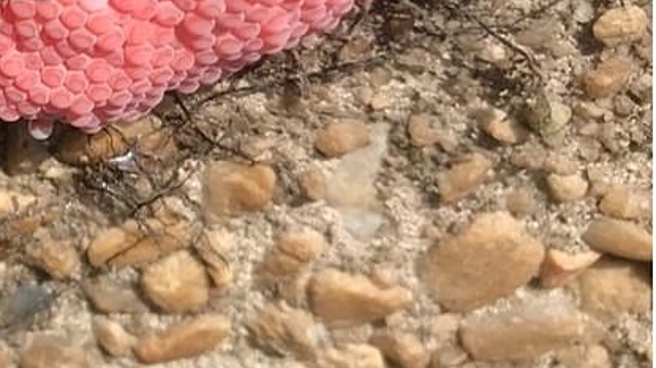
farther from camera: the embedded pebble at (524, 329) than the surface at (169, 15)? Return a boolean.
True
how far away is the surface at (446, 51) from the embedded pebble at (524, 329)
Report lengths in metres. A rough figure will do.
0.04 m
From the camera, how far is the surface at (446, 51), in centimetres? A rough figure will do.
20 cm
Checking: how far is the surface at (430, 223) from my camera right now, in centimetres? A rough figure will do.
21 cm
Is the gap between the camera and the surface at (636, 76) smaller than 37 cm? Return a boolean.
True
